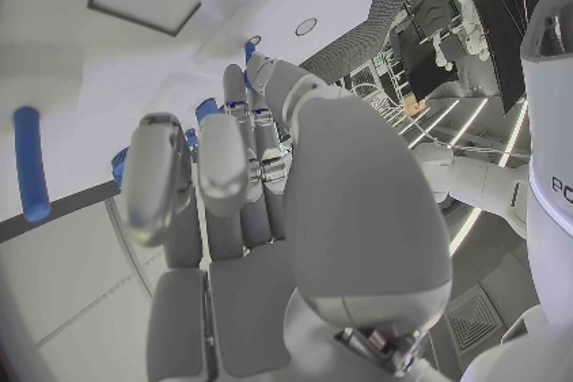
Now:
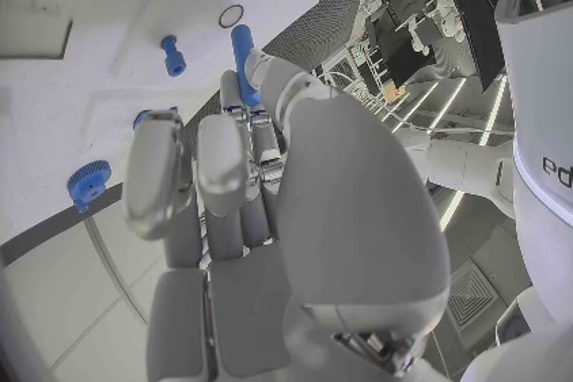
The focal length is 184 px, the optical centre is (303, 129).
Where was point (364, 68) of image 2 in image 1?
[385, 78]
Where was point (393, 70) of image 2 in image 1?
[414, 83]
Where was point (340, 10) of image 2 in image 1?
[381, 23]
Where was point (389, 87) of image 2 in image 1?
[409, 100]
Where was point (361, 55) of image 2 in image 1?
[383, 64]
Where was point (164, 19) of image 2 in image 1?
[256, 19]
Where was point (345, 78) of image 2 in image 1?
[367, 86]
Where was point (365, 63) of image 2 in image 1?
[387, 73]
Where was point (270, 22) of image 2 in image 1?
[328, 33]
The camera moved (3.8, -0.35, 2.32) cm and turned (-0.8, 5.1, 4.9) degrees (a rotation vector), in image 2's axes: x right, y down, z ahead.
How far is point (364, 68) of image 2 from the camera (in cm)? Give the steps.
Same point in image 1: (385, 78)
Lens distortion: too large to triangulate
Estimated depth ≈ 292.4 cm
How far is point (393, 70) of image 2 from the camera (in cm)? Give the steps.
Same point in image 1: (414, 83)
Lens distortion: too large to triangulate
Estimated depth ≈ 245.6 cm
